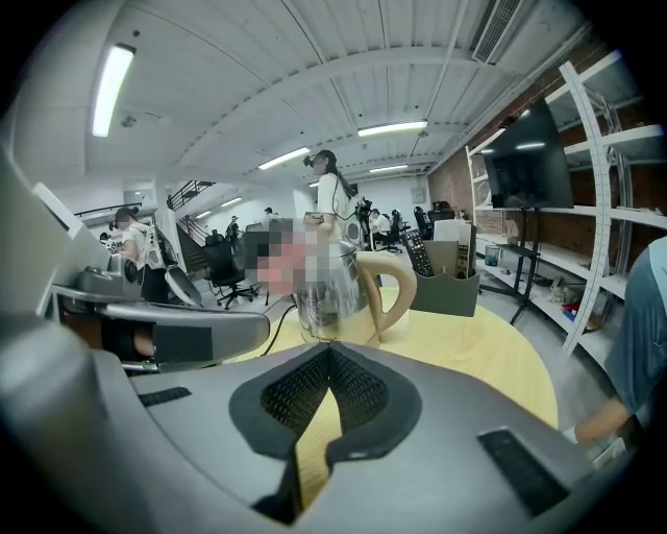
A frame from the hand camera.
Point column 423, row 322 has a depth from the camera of 0.31m.
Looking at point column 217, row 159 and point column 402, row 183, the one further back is point column 402, row 183.
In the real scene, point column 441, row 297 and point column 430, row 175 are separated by 6.10m, point to point.
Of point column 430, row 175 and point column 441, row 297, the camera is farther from point column 430, row 175.
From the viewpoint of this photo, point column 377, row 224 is 3.77m away.
